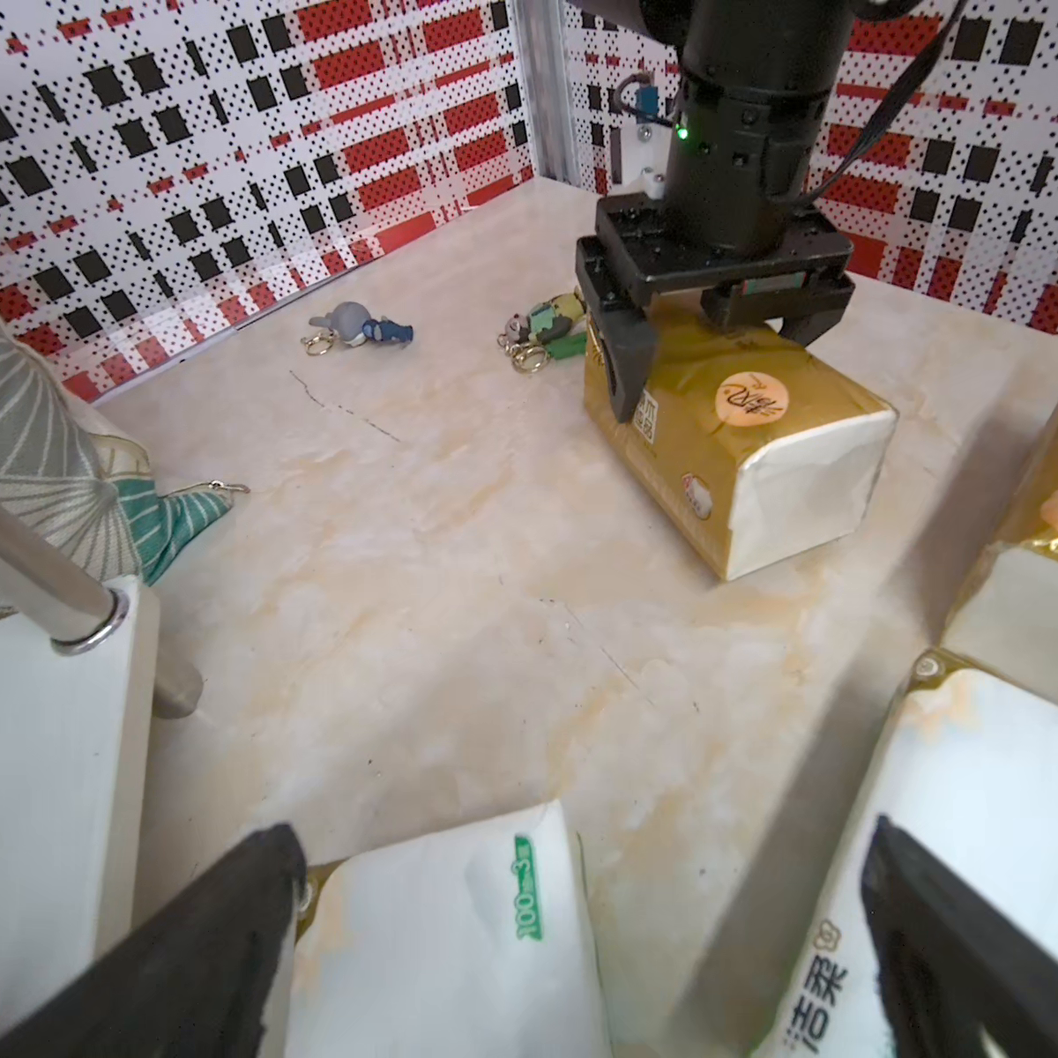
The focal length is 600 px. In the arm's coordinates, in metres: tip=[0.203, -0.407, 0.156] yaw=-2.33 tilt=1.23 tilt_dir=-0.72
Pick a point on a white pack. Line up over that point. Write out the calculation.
White pack: at (449, 942)
Spot straight below the gripper: (621, 998)
Error right in the image ≈ -0.046 m
Error up in the image ≈ 0.006 m
Image right, in the arm's axes = (cos(yaw), sin(yaw)) = (cos(-2.33), sin(-2.33)) = (-0.688, -0.725)
Image up, in the arm's axes = (-sin(yaw), cos(yaw)) = (0.725, -0.688)
Move = error right · image right + error up · image up = -0.046 · (-0.688, -0.725) + 0.006 · (0.725, -0.688) = (0.036, 0.029) m
Target = tip + move = (0.203, -0.407) + (0.036, 0.029) = (0.239, -0.378) m
Distance to move = √(0.036² + 0.029²) = 0.046 m
Lined up before moving (within 0.02 m)? 0.046 ≥ 0.02, so no
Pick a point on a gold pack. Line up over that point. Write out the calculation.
Gold pack: at (749, 465)
Spot straight below the gripper: (621, 998)
Error right in the image ≈ 0.065 m
Error up in the image ≈ 0.148 m
Image right, in the arm's axes = (cos(yaw), sin(yaw)) = (cos(-2.33), sin(-2.33)) = (-0.688, -0.725)
Image up, in the arm's axes = (-sin(yaw), cos(yaw)) = (0.725, -0.688)
Move = error right · image right + error up · image up = 0.065 · (-0.688, -0.725) + 0.148 · (0.725, -0.688) = (0.063, -0.149) m
Target = tip + move = (0.203, -0.407) + (0.063, -0.149) = (0.266, -0.556) m
Distance to move = √(0.063² + (-0.149)²) = 0.162 m
Lined up before moving (within 0.02 m)? 0.162 ≥ 0.02, so no
